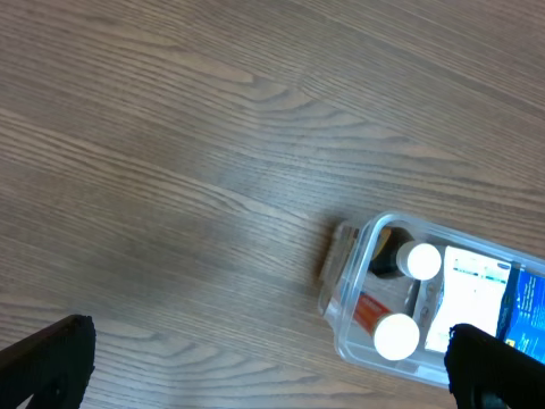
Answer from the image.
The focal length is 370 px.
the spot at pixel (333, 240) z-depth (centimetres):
40
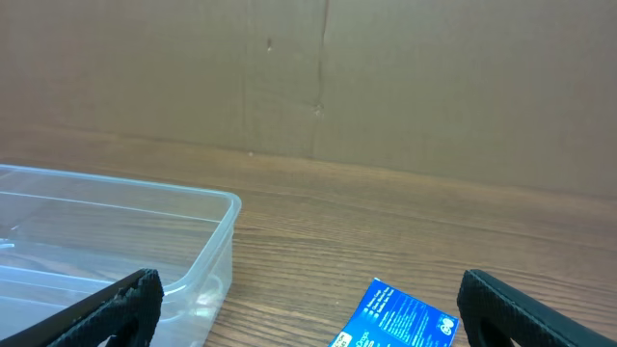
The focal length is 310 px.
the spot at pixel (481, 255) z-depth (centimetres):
40
